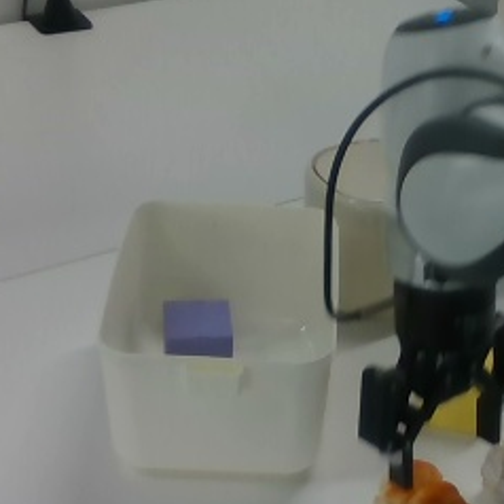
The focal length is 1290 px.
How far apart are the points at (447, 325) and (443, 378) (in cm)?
5.0
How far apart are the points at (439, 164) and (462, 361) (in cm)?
25.6
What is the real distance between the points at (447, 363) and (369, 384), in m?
0.062
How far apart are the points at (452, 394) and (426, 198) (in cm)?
25.9
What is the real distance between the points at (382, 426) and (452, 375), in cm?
6.4
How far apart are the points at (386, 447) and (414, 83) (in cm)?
26.5
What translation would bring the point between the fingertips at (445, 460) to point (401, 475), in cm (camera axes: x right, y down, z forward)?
-3.4, 0.5, -4.0
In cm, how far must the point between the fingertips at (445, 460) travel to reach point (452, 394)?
6.6
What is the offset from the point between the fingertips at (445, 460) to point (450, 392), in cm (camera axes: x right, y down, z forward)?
0.2, -5.6, -4.1
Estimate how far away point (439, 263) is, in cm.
75.3
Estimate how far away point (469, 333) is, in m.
0.907
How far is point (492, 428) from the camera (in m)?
1.009
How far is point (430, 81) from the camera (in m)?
0.819
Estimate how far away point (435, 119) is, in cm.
82.8
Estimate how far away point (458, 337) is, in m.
0.905
